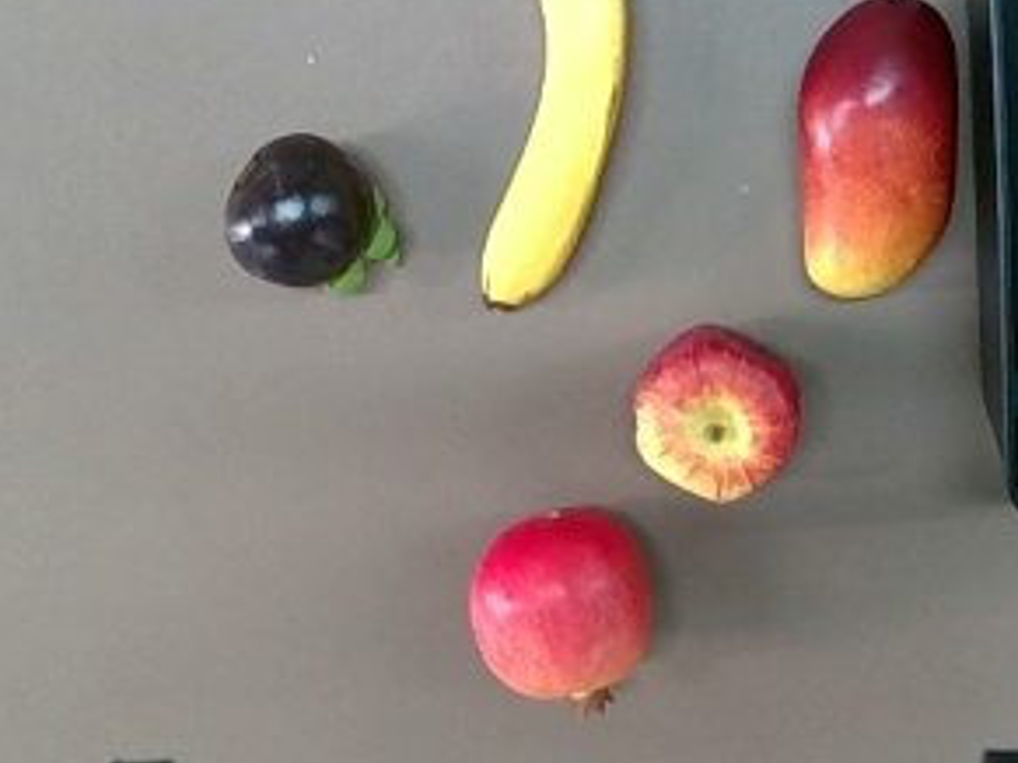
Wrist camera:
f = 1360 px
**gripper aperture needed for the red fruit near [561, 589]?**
0.075 m or so.

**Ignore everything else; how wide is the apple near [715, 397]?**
Around 0.068 m, I'd say.

